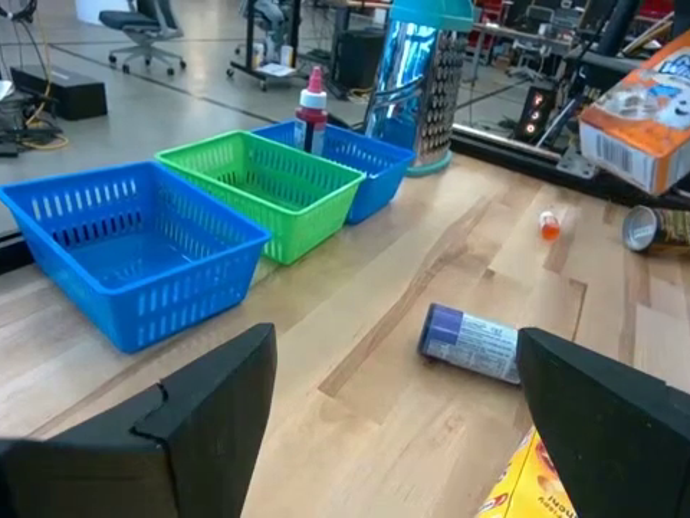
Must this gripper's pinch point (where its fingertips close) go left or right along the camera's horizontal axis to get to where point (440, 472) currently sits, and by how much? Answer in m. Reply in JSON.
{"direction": "right", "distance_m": 0.047}

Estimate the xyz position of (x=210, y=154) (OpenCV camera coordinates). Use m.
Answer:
(-0.146, -0.113, 0.511)

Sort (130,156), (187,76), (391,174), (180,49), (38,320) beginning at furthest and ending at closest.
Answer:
(180,49) → (187,76) → (130,156) → (391,174) → (38,320)

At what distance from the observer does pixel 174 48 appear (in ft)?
12.725

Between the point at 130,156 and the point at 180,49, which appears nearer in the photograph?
the point at 130,156

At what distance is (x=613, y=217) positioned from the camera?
2.031 feet

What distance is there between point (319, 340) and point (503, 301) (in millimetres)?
189

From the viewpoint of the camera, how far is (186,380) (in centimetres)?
7.6

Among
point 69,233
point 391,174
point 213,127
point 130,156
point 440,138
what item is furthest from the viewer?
point 213,127

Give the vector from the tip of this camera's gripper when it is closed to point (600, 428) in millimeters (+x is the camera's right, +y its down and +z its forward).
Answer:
(29, 8, -34)

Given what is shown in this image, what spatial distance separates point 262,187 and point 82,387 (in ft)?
1.050

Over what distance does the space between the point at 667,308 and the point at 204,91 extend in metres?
3.155

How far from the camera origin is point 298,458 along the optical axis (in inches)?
11.35

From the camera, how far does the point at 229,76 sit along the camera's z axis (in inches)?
133.23

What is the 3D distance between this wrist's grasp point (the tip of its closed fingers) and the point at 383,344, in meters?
0.270

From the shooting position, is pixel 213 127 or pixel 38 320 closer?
pixel 38 320

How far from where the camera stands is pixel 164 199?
0.444 metres

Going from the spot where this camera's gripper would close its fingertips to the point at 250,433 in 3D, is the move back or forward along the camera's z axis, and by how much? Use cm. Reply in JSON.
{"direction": "back", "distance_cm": 2.0}

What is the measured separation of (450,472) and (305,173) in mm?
345

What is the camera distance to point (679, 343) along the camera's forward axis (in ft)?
1.417

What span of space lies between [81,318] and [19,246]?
99 mm

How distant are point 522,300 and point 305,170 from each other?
0.875 feet

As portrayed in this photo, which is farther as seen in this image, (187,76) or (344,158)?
(187,76)

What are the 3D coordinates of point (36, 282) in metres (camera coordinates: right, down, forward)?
(-0.247, 0.019, 0.376)

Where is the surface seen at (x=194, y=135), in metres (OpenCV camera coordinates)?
(-0.811, -0.665, 2.541)

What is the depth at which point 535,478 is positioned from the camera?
0.225 metres

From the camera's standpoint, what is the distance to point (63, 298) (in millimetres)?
364
